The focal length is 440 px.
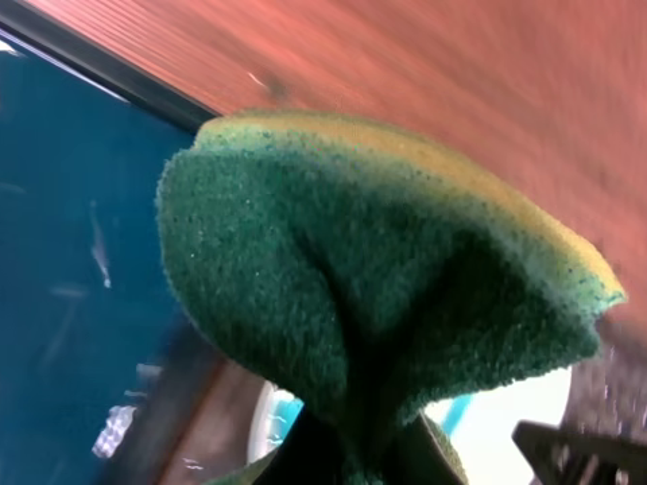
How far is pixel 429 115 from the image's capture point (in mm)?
202

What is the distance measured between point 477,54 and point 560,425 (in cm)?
24.3

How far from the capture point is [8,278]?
16.2cm

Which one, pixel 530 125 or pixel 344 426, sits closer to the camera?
pixel 344 426

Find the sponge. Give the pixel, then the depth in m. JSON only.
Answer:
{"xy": [376, 297], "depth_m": 0.071}

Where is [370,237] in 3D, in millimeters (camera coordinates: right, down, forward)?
(8, -1, 71)

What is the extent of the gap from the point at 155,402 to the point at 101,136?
10.7 centimetres

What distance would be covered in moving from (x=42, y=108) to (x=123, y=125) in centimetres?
2.4

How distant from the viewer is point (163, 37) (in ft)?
0.53

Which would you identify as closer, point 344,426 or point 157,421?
point 344,426

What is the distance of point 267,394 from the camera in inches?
8.06

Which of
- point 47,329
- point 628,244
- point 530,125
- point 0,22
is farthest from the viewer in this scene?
point 628,244

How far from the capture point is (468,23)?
19.8 cm

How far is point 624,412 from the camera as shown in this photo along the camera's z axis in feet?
0.99

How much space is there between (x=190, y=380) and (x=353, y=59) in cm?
15.3

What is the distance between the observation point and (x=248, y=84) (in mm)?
174

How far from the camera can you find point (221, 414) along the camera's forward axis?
199 mm

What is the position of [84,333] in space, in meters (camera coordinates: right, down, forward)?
(-0.090, 0.034, 0.173)
